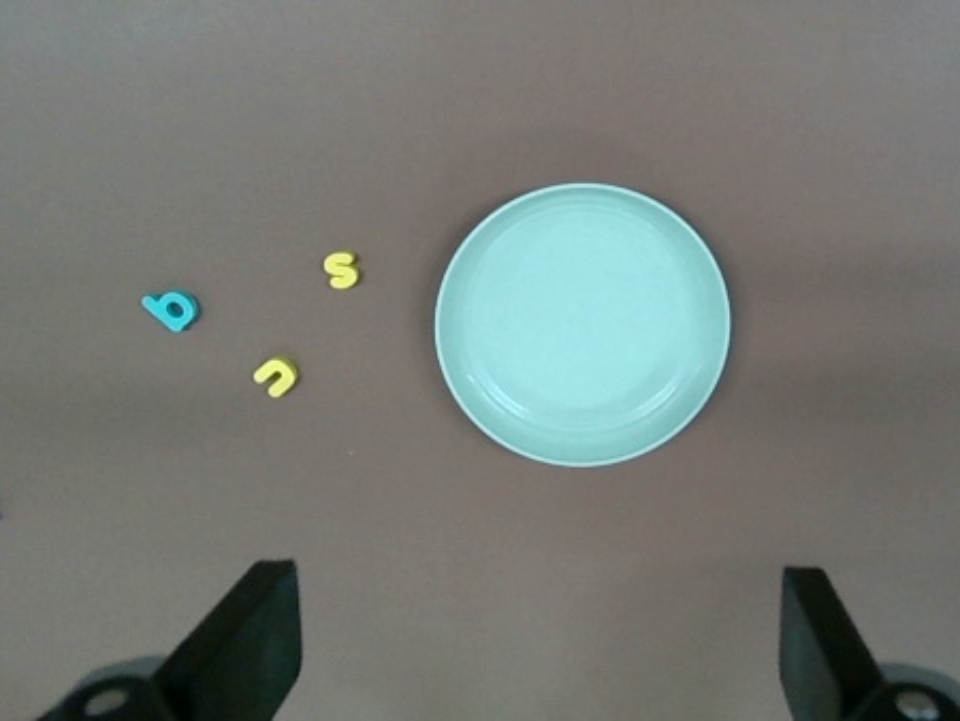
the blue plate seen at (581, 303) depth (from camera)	57.5 centimeters
